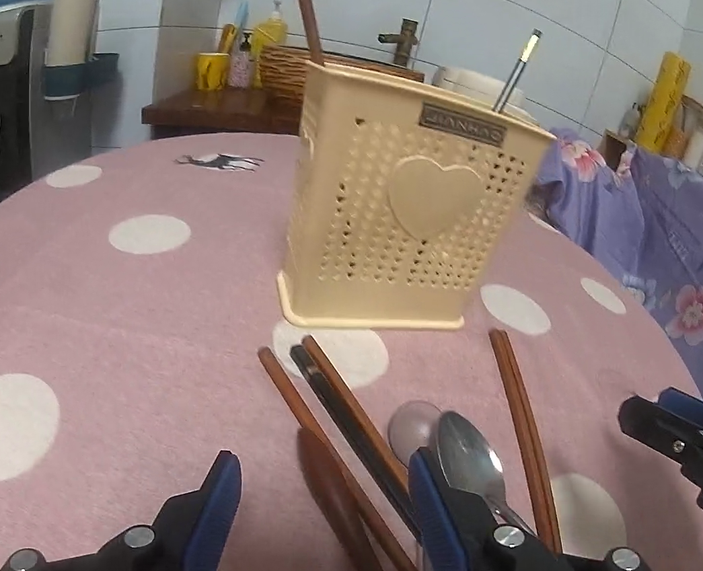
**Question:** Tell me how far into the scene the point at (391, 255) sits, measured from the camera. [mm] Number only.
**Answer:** 246

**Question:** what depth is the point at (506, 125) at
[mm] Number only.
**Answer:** 204

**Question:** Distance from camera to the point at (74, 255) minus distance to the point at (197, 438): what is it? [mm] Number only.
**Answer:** 95

